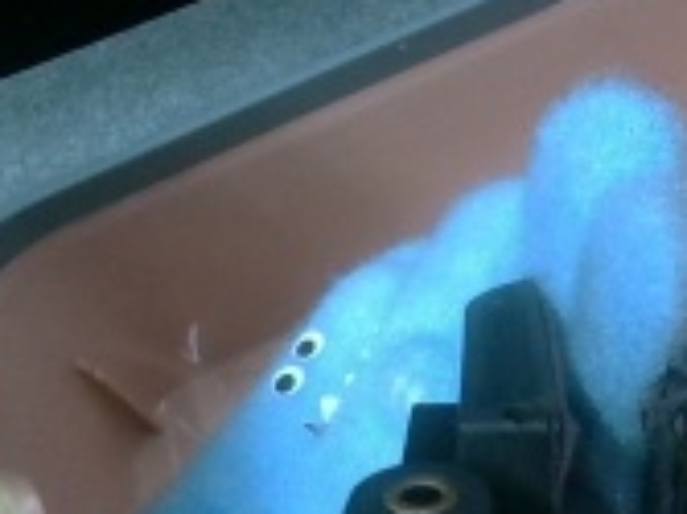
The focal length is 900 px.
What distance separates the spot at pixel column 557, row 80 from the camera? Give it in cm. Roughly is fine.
The depth is 25 centimetres.

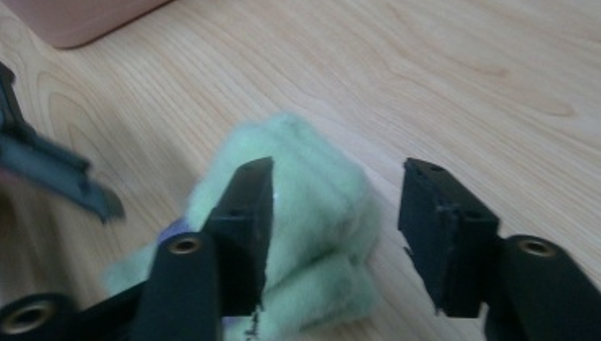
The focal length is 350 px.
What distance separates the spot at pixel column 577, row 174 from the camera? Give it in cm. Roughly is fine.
The depth is 17 centimetres.

